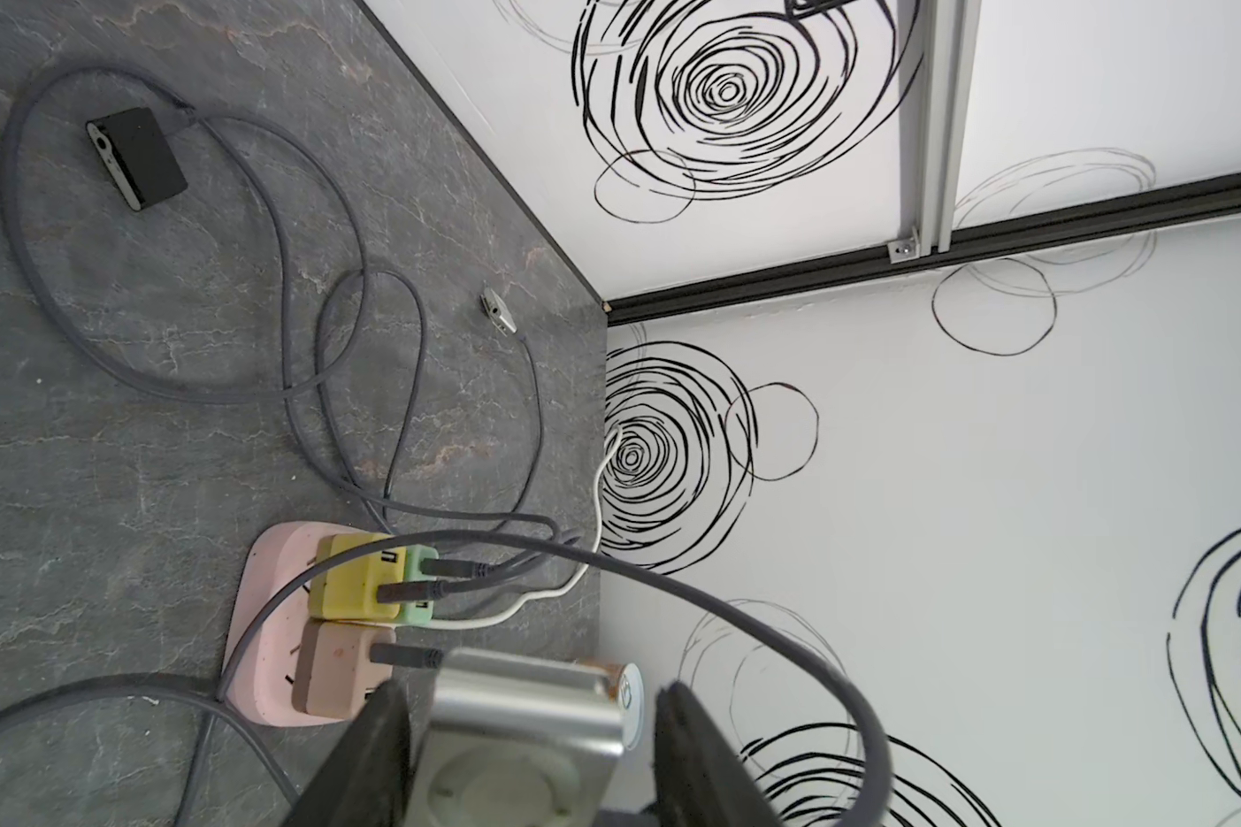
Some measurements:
[request] Give me the range from the camera to the pink power strip.
A: 30 centimetres B: 21 centimetres C: 15 centimetres
[reply] A
[request] How wide do my fingers need to spread to hold the small black box? [centimeters] A rough figure will do.
[reply] 3 centimetres
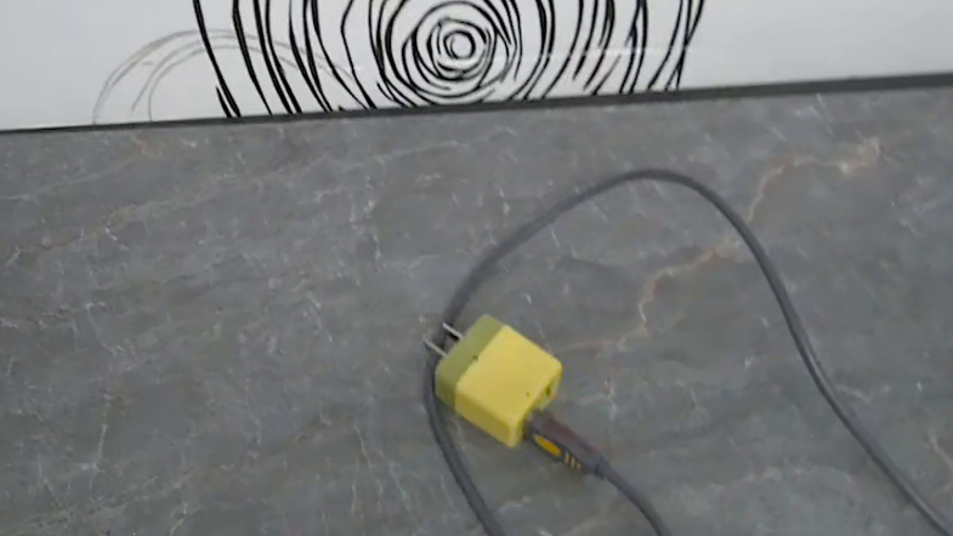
[request] Give me the range from the camera to the yellow charger.
A: 11 centimetres B: 36 centimetres C: 68 centimetres D: 20 centimetres
[reply] B
[request] How wide do my fingers need to spread to hold the yellow charger?
A: 10 centimetres B: 5 centimetres C: 22 centimetres D: 2 centimetres
[reply] B
